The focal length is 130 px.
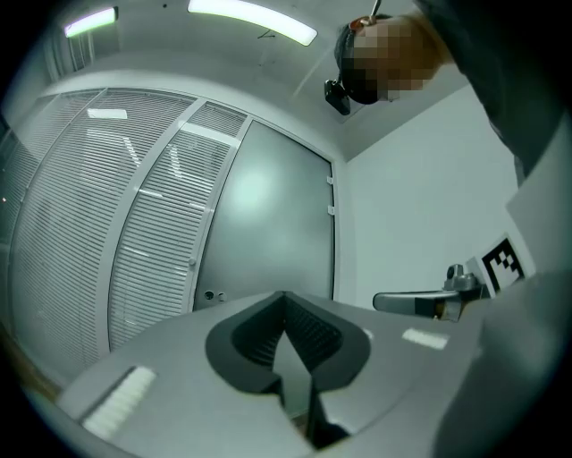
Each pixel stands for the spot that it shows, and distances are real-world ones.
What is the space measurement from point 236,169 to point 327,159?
92.8 centimetres

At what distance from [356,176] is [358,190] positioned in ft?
0.60

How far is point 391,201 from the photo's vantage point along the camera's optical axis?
897 millimetres

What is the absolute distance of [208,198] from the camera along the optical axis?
644mm

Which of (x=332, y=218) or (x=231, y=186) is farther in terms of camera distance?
(x=332, y=218)

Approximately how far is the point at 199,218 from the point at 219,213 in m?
0.10

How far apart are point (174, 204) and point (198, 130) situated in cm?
54.3

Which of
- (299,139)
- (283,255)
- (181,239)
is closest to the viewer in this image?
(181,239)

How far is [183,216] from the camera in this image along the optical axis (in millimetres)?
564

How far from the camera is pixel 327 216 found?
1050mm

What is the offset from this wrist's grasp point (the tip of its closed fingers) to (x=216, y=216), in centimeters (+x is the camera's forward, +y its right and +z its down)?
(53.3, -36.0, -10.4)

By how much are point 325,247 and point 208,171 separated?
0.91 meters

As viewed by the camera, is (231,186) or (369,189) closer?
(231,186)

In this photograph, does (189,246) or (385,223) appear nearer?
(189,246)

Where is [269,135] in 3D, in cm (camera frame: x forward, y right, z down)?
(96.5, -13.2, -73.9)

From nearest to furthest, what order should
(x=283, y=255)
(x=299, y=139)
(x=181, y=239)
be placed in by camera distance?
(x=181, y=239) → (x=283, y=255) → (x=299, y=139)

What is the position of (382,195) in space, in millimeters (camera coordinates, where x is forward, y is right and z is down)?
(977, 816, -264)

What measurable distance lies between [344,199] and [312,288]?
818mm

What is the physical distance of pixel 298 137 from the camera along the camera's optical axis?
1.08 m

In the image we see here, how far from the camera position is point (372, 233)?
0.98m

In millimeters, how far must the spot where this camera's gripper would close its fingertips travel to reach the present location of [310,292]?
802

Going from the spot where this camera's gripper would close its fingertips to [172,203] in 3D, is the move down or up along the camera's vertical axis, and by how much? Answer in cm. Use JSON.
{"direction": "up", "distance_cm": 16.9}

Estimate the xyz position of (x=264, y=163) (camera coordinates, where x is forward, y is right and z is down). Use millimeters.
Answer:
(884, -145, -444)

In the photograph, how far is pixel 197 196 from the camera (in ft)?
2.02

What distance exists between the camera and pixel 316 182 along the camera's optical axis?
109.7cm

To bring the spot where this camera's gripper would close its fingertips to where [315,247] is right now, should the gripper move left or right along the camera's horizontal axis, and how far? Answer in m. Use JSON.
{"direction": "right", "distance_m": 0.201}

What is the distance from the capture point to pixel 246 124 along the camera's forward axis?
2.807 ft
